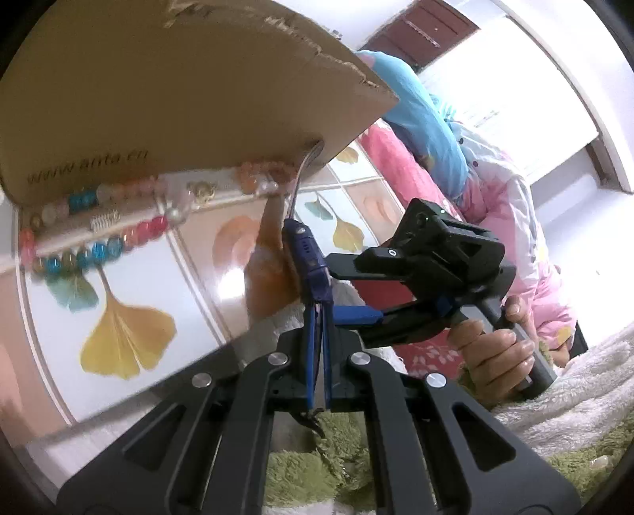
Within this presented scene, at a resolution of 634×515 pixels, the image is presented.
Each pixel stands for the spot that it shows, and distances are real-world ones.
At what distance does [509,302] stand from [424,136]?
1.509ft

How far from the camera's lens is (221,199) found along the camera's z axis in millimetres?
146

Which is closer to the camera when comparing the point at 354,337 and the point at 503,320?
the point at 354,337

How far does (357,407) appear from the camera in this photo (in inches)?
2.73

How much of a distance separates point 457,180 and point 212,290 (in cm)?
67.2

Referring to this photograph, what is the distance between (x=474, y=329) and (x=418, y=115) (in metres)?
0.501

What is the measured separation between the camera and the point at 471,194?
24.53 inches

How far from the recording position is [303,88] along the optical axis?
118 millimetres

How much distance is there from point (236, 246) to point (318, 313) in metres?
0.065

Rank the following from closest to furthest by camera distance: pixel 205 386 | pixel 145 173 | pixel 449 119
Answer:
pixel 205 386 < pixel 145 173 < pixel 449 119

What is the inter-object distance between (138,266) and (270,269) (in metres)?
0.079

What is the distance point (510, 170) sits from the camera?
0.521m

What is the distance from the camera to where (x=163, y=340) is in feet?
0.290

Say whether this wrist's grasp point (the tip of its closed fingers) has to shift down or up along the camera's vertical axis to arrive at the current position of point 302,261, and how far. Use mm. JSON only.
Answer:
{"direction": "up", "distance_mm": 30}

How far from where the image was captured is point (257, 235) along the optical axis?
154mm

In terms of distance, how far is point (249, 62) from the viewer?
0.080 metres

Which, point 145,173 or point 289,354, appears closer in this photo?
point 289,354

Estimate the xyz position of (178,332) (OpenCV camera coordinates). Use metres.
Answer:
(-0.065, 0.037, 0.095)

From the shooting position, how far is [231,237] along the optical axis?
140mm

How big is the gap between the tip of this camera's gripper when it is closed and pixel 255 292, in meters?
0.038

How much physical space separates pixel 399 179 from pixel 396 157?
0.049 m

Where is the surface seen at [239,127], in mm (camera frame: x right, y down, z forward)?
(-47, -75, 126)

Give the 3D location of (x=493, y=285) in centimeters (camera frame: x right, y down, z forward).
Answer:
(13.6, 2.5, 15.3)

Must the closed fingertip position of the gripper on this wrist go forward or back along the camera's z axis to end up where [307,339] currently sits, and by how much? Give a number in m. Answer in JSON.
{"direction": "back", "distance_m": 0.038}

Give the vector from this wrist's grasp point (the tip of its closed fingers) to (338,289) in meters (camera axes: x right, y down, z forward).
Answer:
(0.016, -0.004, 0.074)

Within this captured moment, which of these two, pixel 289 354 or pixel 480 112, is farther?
pixel 480 112

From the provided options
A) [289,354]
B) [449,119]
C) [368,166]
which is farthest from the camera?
[449,119]
